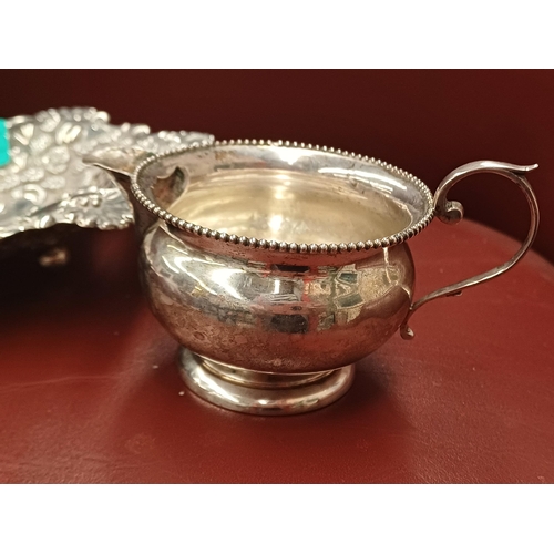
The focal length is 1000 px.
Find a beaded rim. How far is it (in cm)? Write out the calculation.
Pixel: (284, 244)
Edges: (131, 191), (432, 217)
Apparent size = sqrt((432 - 131)**2 + (217 - 191)**2) = 302 px
True size ~ 8.2 cm
Distance = focal length * true size / apparent size = 1000 * 8.2 / 302 = 27.2 cm
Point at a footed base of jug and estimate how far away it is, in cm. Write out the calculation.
Pixel: (263, 387)
Edges: (183, 378), (342, 393)
Apparent size = sqrt((342 - 183)**2 + (393 - 378)**2) = 160 px
True size ~ 4.9 cm
Distance = focal length * true size / apparent size = 1000 * 4.9 / 160 = 30.6 cm
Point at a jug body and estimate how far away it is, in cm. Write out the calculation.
Pixel: (276, 305)
Edges: (147, 294), (404, 316)
Apparent size = sqrt((404 - 147)**2 + (316 - 294)**2) = 258 px
True size ~ 7.2 cm
Distance = focal length * true size / apparent size = 1000 * 7.2 / 258 = 27.9 cm
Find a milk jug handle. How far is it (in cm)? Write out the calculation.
Pixel: (455, 216)
Edges: (409, 338), (511, 165)
Apparent size = sqrt((511 - 409)**2 + (338 - 165)**2) = 201 px
True size ~ 5.7 cm
Distance = focal length * true size / apparent size = 1000 * 5.7 / 201 = 28.4 cm
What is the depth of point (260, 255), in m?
0.27
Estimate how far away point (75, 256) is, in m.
0.38
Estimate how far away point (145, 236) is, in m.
0.30
